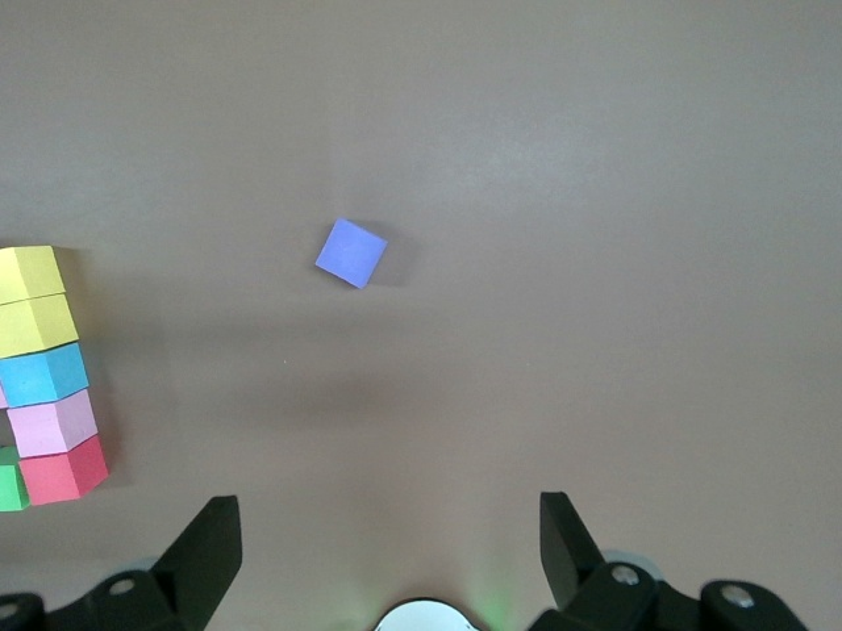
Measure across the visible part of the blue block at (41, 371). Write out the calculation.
Actual size: about 5.8 cm
Edge pixels: (38, 354), (48, 401)
Apparent size = sqrt((48 - 38)^2 + (401 - 354)^2) = 48 px
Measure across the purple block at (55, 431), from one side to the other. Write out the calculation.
Actual size: about 6.1 cm
Edge pixels: (48, 404), (61, 453)
Apparent size = sqrt((61 - 48)^2 + (453 - 404)^2) = 51 px
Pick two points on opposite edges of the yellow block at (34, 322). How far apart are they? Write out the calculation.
Actual size: about 5.9 cm
Edge pixels: (30, 300), (39, 351)
Apparent size = sqrt((39 - 30)^2 + (351 - 300)^2) = 52 px
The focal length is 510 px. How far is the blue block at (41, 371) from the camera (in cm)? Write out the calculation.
Distance from the camera = focal length * actual size / apparent size = 510 * 5.8 / 48 = 61.6 cm
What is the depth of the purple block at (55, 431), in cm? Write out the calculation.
Distance from the camera = focal length * actual size / apparent size = 510 * 6.1 / 51 = 61.0 cm
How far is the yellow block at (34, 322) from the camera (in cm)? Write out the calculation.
Distance from the camera = focal length * actual size / apparent size = 510 * 5.9 / 52 = 57.9 cm
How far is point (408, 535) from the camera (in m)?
0.69
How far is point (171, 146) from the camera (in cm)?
60.5
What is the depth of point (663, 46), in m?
0.58
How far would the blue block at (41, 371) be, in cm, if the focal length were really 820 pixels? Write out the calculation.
Distance from the camera = focal length * actual size / apparent size = 820 * 5.8 / 48 = 99.1 cm
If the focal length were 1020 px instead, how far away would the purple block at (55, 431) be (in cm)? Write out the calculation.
Distance from the camera = focal length * actual size / apparent size = 1020 * 6.1 / 51 = 122.0 cm
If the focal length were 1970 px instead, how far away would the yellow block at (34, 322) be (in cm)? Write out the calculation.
Distance from the camera = focal length * actual size / apparent size = 1970 * 5.9 / 52 = 223.5 cm
